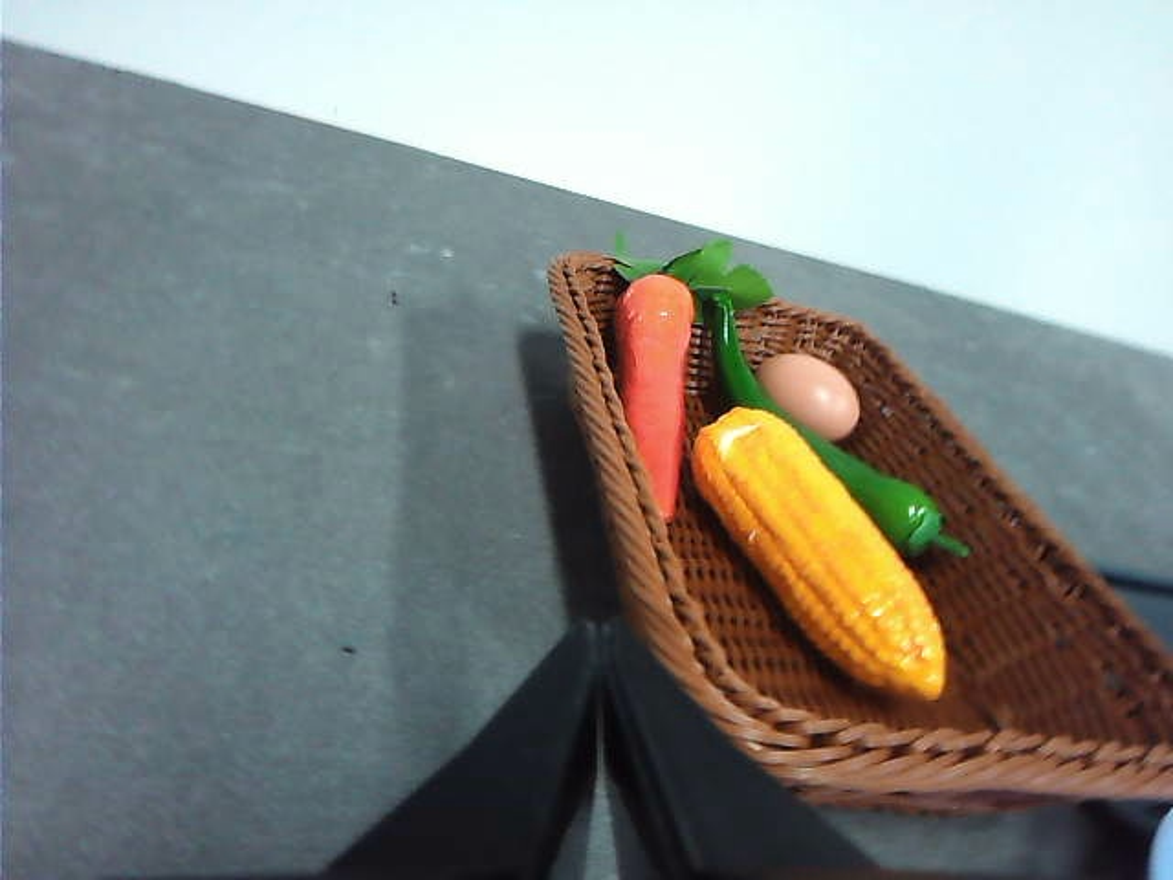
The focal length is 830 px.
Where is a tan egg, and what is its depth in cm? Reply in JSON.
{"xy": [809, 393], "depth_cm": 42.1}
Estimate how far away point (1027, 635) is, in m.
0.320
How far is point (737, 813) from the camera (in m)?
0.073
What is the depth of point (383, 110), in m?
0.666
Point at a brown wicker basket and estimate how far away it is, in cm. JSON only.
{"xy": [1027, 604], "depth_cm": 32.5}
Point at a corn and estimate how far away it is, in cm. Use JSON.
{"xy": [820, 549], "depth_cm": 29.5}
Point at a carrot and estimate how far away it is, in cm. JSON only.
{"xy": [653, 374], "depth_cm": 36.6}
